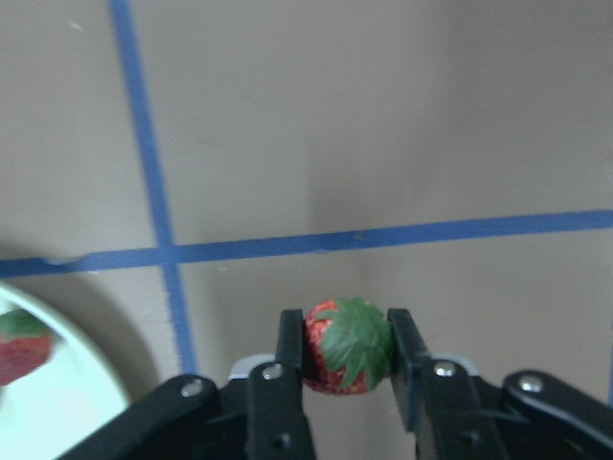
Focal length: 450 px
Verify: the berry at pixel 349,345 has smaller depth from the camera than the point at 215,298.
Yes
